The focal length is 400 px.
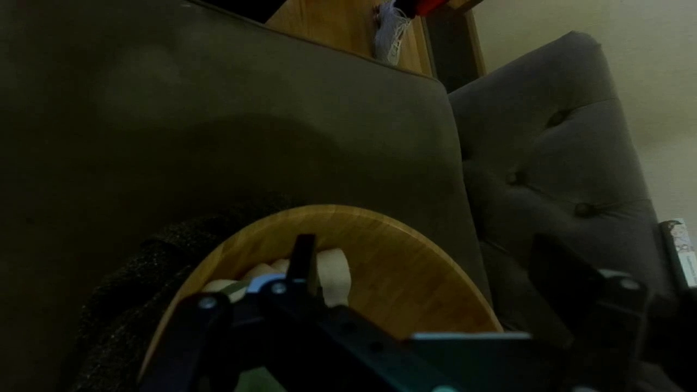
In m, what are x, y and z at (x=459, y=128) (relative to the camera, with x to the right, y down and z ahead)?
(0.222, -0.142, 0.815)

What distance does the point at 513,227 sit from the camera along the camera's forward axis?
728 mm

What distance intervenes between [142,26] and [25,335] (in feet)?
1.00

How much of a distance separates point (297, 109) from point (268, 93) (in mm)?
44

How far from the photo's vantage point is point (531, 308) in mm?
698

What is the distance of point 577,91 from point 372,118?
34.8cm

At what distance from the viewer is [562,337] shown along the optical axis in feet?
2.18

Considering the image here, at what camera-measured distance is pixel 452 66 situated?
74.77 inches

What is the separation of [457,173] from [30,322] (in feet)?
2.12

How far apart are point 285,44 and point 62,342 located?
415mm

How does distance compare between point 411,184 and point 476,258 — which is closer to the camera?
point 411,184

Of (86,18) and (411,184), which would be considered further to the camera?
(411,184)

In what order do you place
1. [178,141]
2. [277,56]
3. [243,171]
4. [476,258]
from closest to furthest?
[178,141]
[243,171]
[277,56]
[476,258]

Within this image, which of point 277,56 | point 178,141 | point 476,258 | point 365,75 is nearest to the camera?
point 178,141

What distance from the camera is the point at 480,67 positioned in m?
2.04

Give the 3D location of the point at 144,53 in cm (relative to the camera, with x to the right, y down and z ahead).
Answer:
(-21.1, -14.7, 40.7)

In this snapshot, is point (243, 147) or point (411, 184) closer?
point (243, 147)

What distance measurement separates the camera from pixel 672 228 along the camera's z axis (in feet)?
1.92

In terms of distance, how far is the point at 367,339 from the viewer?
87 millimetres

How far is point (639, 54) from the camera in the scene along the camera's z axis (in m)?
1.56

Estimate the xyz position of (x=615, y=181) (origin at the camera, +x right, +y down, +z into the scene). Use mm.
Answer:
(415, -25, 628)

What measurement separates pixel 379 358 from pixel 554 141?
71.0 cm

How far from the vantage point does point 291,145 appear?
1.635 ft
